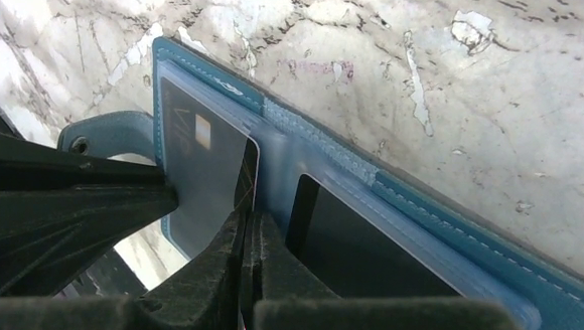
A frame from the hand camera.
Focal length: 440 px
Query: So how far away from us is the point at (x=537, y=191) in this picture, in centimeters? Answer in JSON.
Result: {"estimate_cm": 9.0}
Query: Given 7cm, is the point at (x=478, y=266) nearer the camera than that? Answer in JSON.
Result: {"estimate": false}
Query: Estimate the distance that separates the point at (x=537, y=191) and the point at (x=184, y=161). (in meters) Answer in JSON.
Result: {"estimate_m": 0.123}
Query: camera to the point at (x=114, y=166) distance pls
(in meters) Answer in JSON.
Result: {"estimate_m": 0.172}
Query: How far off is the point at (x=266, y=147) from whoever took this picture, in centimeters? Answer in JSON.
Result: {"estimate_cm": 13.5}
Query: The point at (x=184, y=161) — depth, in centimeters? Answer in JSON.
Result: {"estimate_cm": 17.1}
